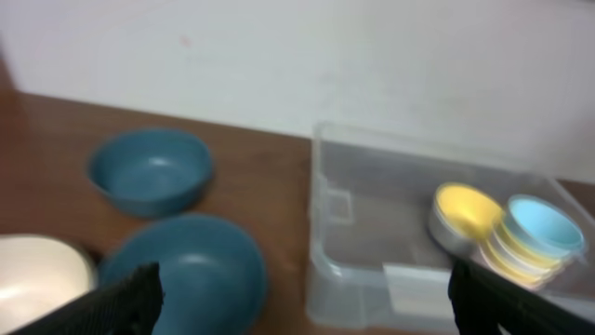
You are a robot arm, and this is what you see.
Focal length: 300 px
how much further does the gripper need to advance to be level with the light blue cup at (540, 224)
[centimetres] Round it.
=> The light blue cup at (540, 224) is 23 centimetres ahead.
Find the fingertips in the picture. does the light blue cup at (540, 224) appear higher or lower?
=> In the picture, the light blue cup at (540, 224) appears higher than the fingertips.
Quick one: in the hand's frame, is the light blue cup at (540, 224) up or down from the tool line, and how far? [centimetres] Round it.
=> For the arm to point straight at the light blue cup at (540, 224), its up/down shift in the tool frame is 15 centimetres down.
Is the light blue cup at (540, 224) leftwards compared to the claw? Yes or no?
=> No.
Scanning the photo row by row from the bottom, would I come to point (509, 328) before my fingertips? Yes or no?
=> Yes.
